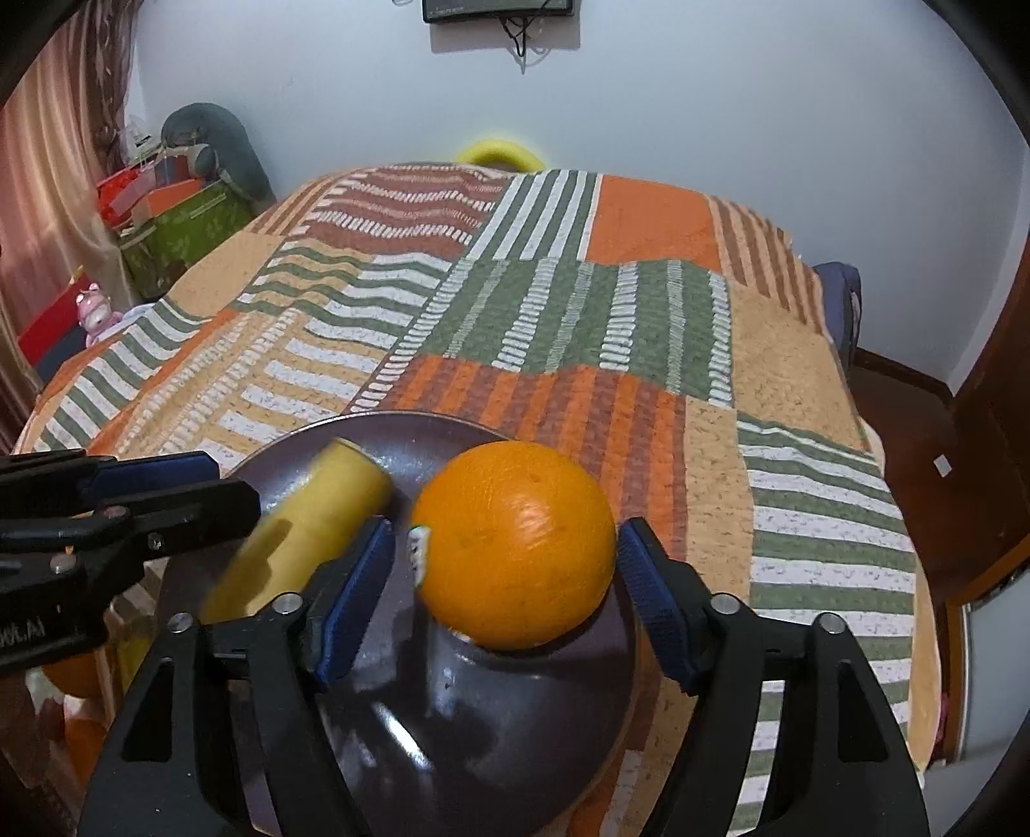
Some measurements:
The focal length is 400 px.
will need to grip the orange at <513, 530>, how wide is it
[A] 9.1 cm
[B] 5.6 cm
[C] 3.5 cm
B
Please determine how far apart the dark plate at <456, 739> and the orange at <513, 530> are.
[A] 8.1 cm
[B] 12.7 cm
[C] 5.2 cm
A
